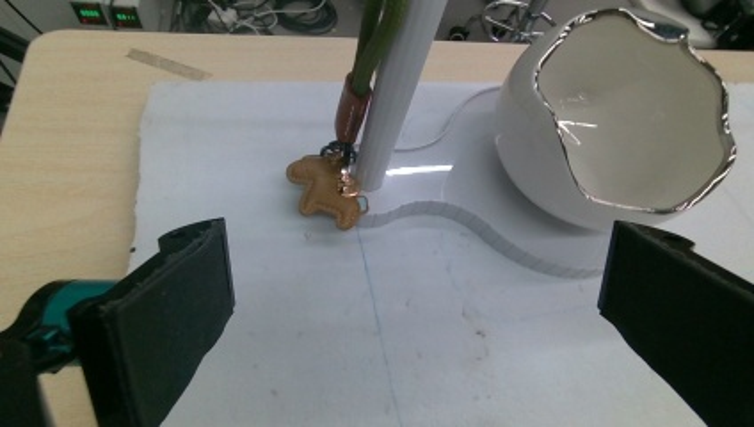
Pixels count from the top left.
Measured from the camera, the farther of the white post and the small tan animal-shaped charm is the small tan animal-shaped charm.
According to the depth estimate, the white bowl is 0.275 m from the camera.
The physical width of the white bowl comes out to 0.134 m.
